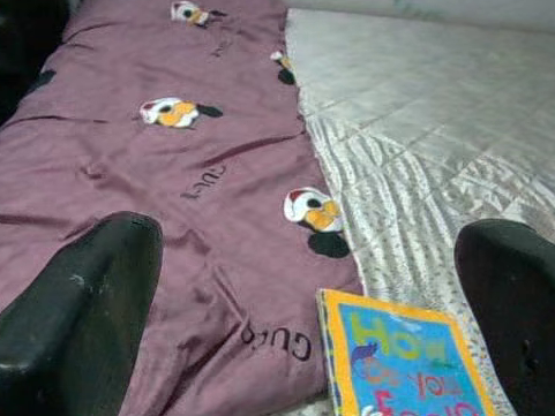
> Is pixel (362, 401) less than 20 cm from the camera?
nope
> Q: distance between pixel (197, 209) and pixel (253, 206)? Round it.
7 cm
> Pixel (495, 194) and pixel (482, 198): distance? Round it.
3 cm
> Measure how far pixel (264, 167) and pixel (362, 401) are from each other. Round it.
37 cm
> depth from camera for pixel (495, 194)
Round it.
73 cm
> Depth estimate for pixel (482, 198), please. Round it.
71 cm
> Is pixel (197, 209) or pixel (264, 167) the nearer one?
pixel (197, 209)
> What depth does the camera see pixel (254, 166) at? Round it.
68 cm
